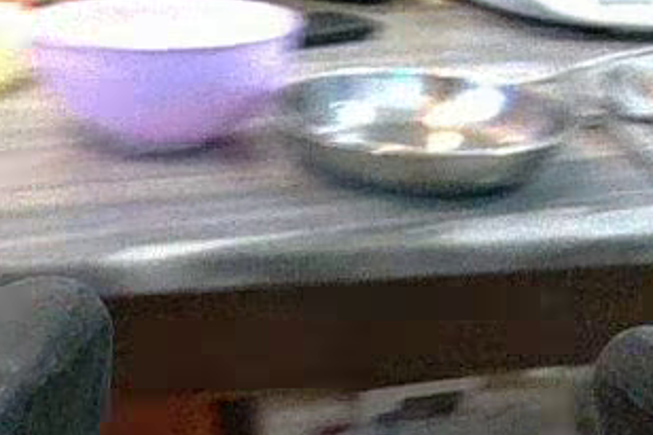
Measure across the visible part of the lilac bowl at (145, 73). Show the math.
Physical size ≈ 12.6 cm
Edge pixels: (39, 73), (287, 73)
Size in pixels = 287 - 39 = 248 px
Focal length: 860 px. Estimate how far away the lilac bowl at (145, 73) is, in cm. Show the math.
Depth = focal length · physical size / size in pixels = 860 · 12.6 / 248 = 43.7 cm
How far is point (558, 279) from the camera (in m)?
0.402
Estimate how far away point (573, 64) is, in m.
0.684
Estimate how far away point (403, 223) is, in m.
0.387
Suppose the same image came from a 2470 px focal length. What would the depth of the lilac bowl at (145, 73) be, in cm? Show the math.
Depth = focal length · physical size / size in pixels = 2470 · 12.6 / 248 = 125.5 cm
